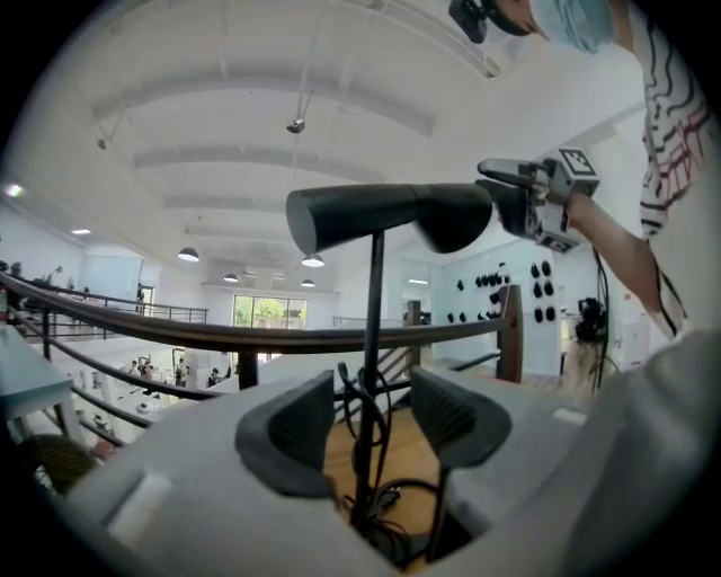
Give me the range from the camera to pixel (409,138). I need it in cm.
240.1
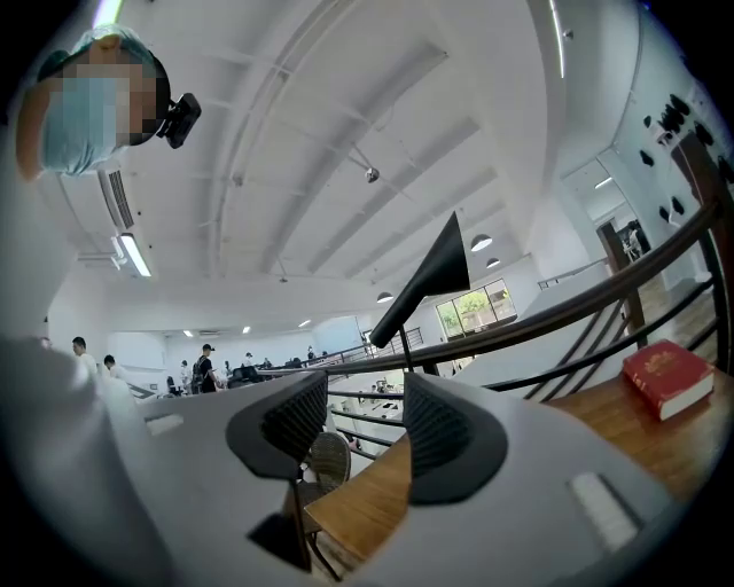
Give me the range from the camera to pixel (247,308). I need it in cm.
456.6
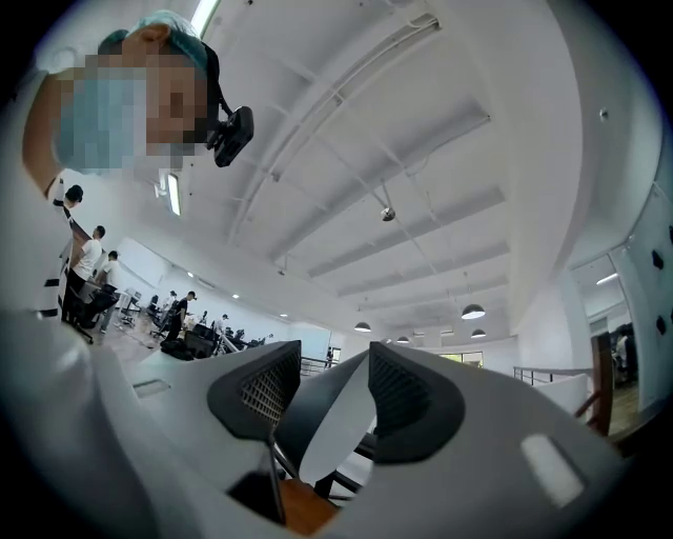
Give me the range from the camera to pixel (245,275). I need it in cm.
492.8
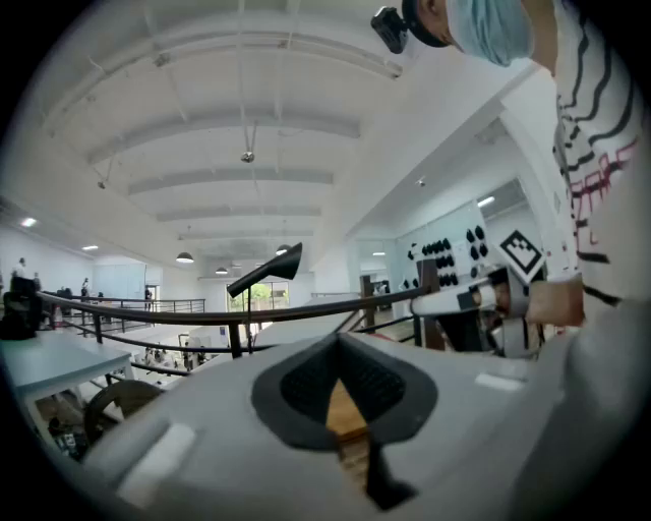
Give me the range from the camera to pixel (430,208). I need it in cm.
349.6
